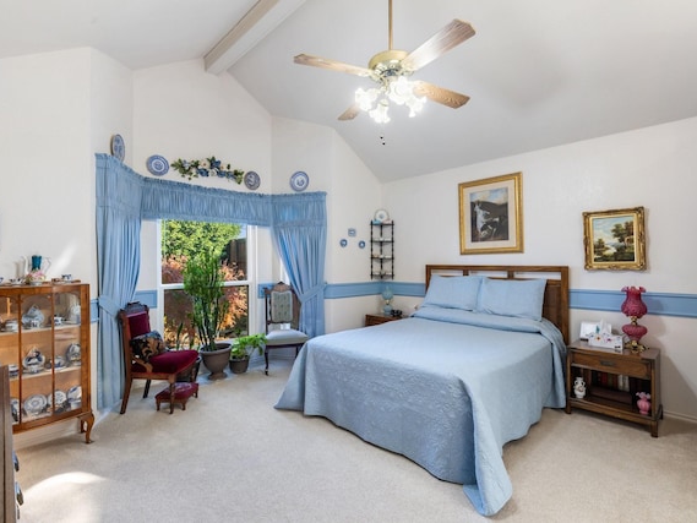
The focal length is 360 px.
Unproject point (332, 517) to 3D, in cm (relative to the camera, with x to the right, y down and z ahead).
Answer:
(-9, 140, 197)

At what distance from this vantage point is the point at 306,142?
4.94 metres

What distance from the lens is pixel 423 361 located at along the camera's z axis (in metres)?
2.53

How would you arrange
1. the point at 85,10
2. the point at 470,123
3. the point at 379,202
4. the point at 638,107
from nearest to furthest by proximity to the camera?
the point at 85,10, the point at 638,107, the point at 470,123, the point at 379,202

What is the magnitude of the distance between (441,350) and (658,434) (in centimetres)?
184

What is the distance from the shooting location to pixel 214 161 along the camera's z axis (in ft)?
14.9

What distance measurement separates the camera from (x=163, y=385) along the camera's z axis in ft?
13.4

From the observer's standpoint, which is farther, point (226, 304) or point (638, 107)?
point (226, 304)

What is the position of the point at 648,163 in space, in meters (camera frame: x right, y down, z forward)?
(2.69, -0.88, 3.26)

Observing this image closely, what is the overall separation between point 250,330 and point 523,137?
13.4 feet

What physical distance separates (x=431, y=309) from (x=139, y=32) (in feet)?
12.9

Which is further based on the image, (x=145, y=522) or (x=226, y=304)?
(x=226, y=304)

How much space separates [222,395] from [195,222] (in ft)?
6.97

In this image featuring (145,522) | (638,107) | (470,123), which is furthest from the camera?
(470,123)

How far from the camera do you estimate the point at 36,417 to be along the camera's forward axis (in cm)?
257

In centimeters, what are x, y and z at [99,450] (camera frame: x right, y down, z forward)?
(-184, 139, 265)

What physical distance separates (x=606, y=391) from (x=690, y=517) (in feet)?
4.79

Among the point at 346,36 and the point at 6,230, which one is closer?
the point at 6,230

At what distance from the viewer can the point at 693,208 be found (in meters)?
3.06

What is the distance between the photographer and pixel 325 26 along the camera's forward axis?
349cm

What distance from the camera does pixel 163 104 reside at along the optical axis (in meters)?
4.15

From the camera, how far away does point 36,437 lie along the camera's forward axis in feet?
9.03

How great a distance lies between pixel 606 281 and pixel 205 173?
455 cm
